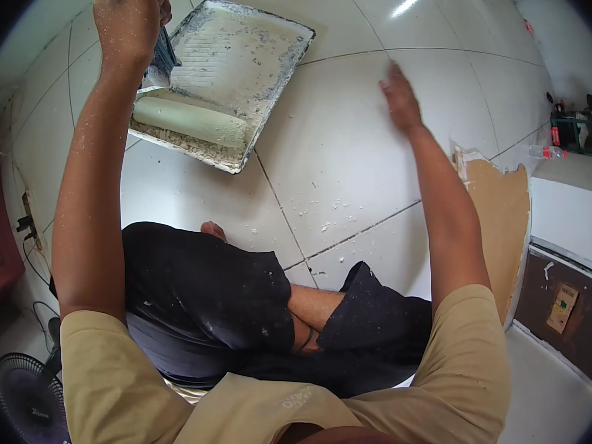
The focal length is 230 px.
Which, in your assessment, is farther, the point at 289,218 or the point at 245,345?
the point at 289,218

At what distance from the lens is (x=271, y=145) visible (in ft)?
1.424

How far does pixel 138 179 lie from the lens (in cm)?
39.8

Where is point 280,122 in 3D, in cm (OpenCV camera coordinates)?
(-3.2, -19.9, 42.8)

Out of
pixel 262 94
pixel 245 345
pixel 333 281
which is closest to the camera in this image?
pixel 245 345

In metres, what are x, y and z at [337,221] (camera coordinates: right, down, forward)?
(0.090, 0.000, 0.495)

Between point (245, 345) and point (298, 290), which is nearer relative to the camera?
point (245, 345)

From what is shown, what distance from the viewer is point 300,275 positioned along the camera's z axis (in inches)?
20.00

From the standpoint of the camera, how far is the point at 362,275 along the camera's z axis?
0.465m

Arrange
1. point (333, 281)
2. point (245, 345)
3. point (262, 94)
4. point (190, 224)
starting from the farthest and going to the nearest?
point (333, 281), point (190, 224), point (262, 94), point (245, 345)

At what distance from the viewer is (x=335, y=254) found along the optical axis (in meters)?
0.510

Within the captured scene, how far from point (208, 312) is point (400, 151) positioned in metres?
0.514

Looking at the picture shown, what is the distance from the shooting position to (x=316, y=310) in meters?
0.435

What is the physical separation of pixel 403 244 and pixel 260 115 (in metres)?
0.451

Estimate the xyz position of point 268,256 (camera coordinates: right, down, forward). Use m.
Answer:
(-0.050, 0.063, 0.413)

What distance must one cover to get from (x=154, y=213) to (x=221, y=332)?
0.290 metres

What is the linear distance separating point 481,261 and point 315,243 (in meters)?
0.338

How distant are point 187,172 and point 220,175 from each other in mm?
71

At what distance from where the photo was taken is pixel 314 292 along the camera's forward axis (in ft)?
1.499

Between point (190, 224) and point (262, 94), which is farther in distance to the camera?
point (190, 224)

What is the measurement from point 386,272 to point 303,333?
26.7 cm

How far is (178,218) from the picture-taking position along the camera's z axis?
1.395 feet

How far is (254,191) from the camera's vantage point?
447 mm
